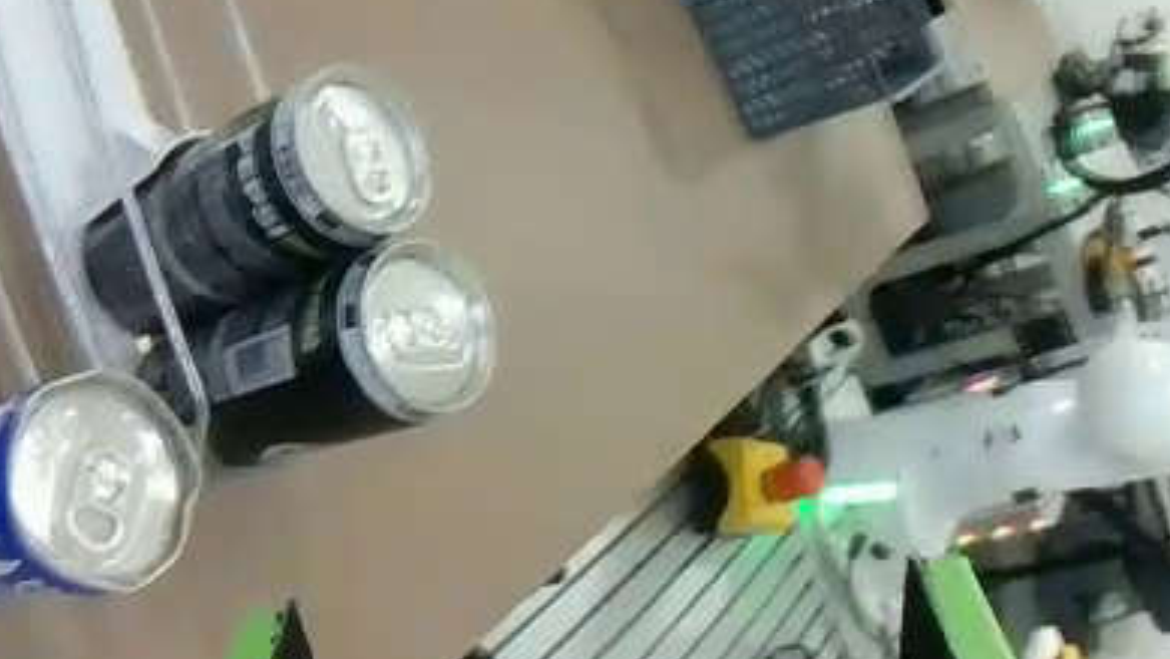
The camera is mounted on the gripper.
What's the grasp width for the can located at x=368, y=350?
[A] 3.1 in [B] 2.0 in
=> [B]
How long is the can located at x=368, y=350 physically?
[A] 3.9 in [B] 1.9 in
=> [A]
i need the depth for the can located at x=368, y=350
[A] 12.0 in [B] 24.1 in
=> [A]
